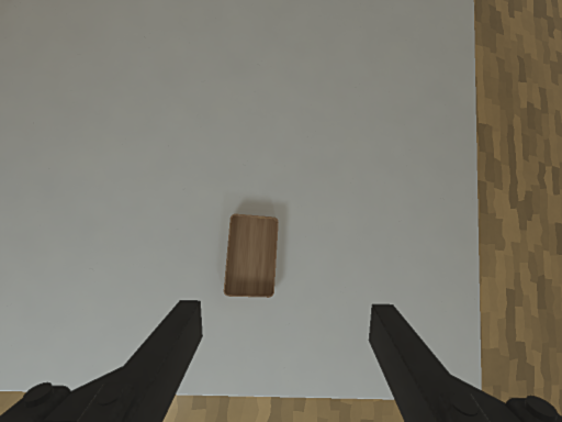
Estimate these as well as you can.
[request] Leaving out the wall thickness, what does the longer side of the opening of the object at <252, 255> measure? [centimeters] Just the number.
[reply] 12.0
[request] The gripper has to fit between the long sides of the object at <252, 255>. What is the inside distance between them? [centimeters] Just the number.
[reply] 7.2
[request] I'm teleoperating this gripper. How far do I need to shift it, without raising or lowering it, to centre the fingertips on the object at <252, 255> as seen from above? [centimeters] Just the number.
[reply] 2.3
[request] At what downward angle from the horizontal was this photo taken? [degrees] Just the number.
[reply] 76
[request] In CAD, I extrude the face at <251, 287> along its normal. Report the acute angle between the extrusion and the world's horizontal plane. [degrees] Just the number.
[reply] 90
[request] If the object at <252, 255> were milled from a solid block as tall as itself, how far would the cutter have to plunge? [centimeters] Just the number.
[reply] 1.4
